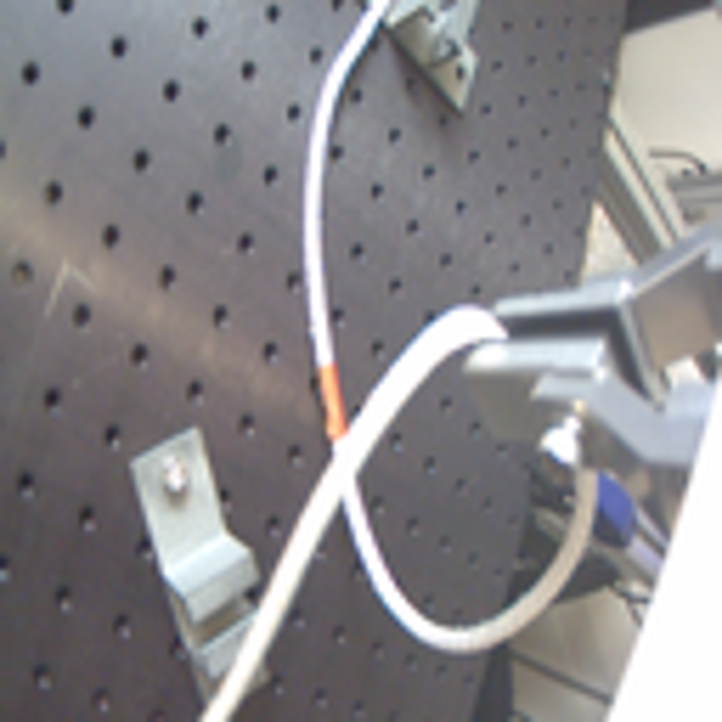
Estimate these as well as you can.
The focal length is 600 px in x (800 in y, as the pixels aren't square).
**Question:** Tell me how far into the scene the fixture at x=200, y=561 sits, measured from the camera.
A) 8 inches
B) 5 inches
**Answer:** A) 8 inches

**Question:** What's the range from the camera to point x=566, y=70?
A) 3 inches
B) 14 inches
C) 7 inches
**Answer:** B) 14 inches

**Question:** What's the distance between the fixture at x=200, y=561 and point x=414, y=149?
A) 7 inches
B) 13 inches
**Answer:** A) 7 inches

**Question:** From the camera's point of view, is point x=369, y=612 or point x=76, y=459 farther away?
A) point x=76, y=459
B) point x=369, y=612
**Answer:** B) point x=369, y=612

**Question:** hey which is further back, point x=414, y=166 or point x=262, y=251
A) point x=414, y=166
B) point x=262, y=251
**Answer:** A) point x=414, y=166

